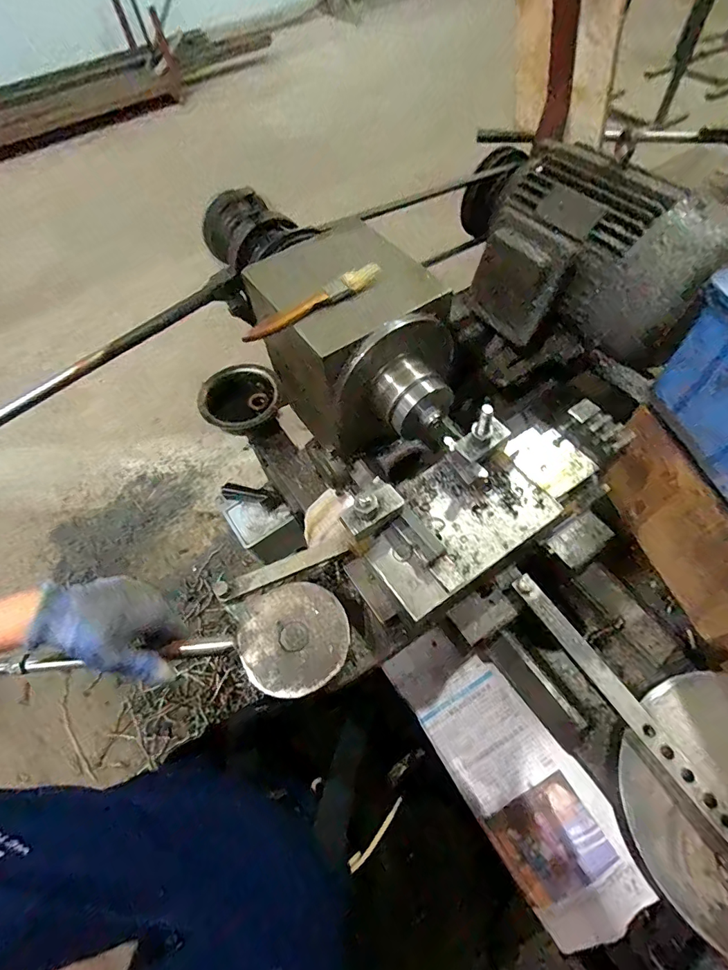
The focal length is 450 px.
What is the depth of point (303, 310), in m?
0.418
